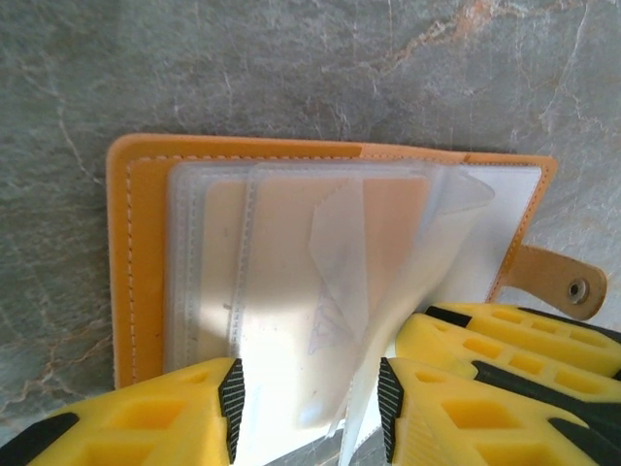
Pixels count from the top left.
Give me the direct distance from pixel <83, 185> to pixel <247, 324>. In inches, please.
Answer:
1.9
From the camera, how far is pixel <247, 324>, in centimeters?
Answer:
9.7
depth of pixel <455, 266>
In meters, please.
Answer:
0.145
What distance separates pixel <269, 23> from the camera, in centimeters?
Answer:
7.7
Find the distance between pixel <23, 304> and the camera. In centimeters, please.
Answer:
7.3
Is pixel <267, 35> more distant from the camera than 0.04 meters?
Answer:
Yes
